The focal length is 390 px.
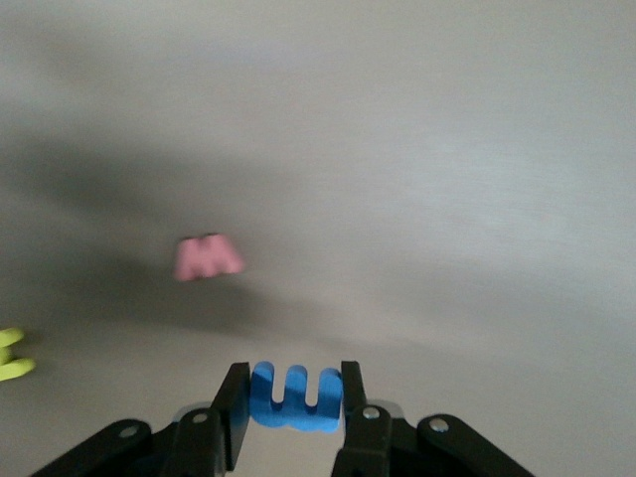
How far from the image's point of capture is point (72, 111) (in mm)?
215

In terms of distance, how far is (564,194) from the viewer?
0.229 m

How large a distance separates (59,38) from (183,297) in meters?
0.160

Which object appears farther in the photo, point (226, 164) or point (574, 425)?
point (574, 425)

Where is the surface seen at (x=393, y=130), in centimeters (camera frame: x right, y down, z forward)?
(4.2, -6.3, 22.1)

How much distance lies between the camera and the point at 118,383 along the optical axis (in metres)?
0.242

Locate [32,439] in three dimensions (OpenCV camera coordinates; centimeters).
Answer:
(-18.6, 12.9, 24.6)

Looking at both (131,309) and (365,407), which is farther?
(131,309)

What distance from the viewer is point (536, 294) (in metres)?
0.238

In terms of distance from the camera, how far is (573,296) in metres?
0.239

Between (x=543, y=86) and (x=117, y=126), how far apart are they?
244 mm

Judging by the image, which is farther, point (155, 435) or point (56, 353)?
point (56, 353)

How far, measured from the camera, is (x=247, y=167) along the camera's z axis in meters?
0.222

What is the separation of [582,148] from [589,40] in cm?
6.0

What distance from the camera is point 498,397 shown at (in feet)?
0.817

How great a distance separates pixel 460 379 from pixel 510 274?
74mm

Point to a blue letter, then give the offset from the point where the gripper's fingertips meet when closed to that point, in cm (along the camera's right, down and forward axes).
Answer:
(295, 398), offset (0.1, 0.1, -1.8)

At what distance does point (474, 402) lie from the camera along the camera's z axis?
24.9 cm
